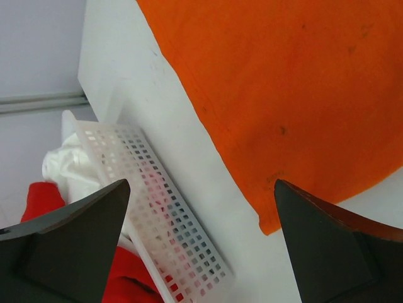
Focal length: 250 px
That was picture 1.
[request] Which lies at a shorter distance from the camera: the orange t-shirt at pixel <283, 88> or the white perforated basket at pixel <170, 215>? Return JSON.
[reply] {"value": "orange t-shirt"}
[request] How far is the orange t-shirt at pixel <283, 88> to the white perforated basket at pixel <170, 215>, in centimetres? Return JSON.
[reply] {"value_cm": 20.3}
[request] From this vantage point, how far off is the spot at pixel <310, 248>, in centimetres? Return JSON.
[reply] {"value_cm": 10.0}
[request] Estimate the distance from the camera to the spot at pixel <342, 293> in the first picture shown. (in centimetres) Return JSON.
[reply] {"value_cm": 7.7}
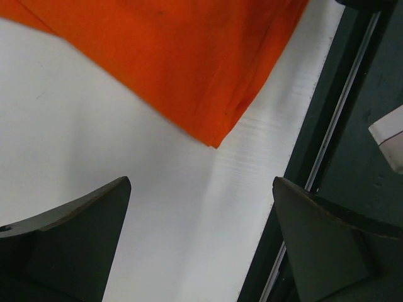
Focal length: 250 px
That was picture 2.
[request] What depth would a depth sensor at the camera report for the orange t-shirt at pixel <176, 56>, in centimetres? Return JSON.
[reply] {"value_cm": 17.1}
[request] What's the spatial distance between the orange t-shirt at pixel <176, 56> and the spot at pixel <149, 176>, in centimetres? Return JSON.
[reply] {"value_cm": 9.8}
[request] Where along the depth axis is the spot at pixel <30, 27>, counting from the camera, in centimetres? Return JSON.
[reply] {"value_cm": 16.8}
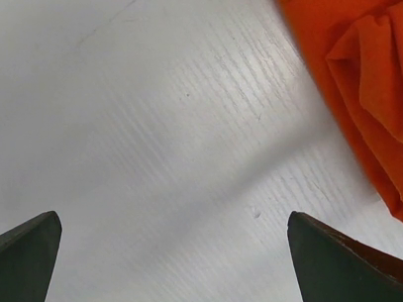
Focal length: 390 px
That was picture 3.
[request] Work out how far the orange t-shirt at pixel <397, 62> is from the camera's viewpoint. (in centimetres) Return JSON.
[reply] {"value_cm": 18.3}
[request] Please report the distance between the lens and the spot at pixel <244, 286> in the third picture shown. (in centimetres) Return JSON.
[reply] {"value_cm": 24.3}
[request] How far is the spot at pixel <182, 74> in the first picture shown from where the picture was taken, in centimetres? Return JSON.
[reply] {"value_cm": 29.1}
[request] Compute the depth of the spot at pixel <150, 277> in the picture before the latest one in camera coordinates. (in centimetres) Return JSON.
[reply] {"value_cm": 23.8}
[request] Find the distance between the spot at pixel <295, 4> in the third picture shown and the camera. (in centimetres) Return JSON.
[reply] {"value_cm": 20.9}
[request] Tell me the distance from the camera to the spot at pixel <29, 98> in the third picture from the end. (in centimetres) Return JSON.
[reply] {"value_cm": 55.7}
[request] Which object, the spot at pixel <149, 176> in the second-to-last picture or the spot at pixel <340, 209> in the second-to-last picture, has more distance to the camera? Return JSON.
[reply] {"value": "spot at pixel <149, 176> in the second-to-last picture"}
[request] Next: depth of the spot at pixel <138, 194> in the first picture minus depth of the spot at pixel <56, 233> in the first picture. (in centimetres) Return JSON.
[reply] {"value_cm": 22.9}
